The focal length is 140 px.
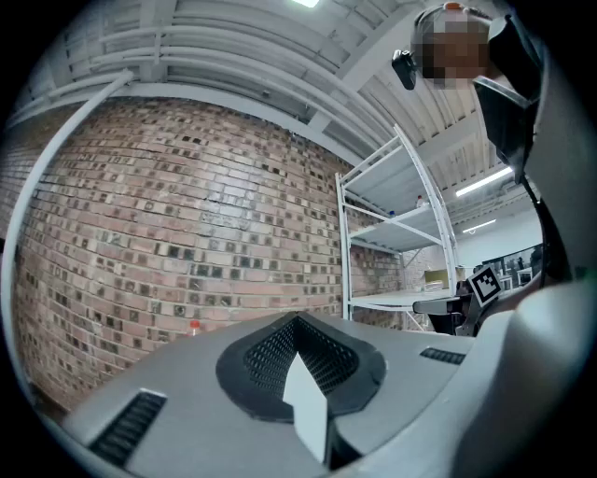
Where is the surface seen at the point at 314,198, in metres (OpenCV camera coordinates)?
(0.118, -0.277, 0.986)

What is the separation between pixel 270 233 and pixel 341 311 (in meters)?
0.676

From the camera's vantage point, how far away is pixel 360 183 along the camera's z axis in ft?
3.361

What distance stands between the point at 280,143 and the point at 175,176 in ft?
2.526

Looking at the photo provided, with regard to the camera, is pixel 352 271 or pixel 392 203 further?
pixel 392 203

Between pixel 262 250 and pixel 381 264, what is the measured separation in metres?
1.113

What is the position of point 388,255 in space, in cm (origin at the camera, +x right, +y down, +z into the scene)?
(93.5, 19.0, 131.2)

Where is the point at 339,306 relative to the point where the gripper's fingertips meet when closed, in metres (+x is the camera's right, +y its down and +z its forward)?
(0.256, 0.399, 0.731)

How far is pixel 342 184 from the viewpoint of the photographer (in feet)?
3.620

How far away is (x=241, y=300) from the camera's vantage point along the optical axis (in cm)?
58.6

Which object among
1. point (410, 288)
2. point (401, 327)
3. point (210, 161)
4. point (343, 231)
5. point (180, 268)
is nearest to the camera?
point (180, 268)

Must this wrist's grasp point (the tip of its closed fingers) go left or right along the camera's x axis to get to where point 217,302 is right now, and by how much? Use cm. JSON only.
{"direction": "left", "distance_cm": 35.8}

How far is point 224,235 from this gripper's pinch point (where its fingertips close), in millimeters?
634

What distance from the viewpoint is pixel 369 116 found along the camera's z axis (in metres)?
1.064

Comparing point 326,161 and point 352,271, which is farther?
point 326,161

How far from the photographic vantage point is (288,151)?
3.262ft

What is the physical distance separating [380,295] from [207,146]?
1524 millimetres

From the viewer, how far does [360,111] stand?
3.351ft

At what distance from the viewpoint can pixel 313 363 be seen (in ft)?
0.245

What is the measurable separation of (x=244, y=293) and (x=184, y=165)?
75.0cm

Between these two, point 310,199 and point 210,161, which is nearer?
point 210,161

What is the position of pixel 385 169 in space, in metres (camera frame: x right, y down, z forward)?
(0.617, -0.478, 0.848)

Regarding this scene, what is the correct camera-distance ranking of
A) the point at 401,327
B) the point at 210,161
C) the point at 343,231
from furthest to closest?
the point at 401,327, the point at 343,231, the point at 210,161

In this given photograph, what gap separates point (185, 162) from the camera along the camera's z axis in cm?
60.0

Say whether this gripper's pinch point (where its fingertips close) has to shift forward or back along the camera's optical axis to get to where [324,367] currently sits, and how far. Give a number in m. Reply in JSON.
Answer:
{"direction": "back", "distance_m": 0.043}

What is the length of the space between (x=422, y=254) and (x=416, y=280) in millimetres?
681

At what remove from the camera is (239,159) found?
770mm
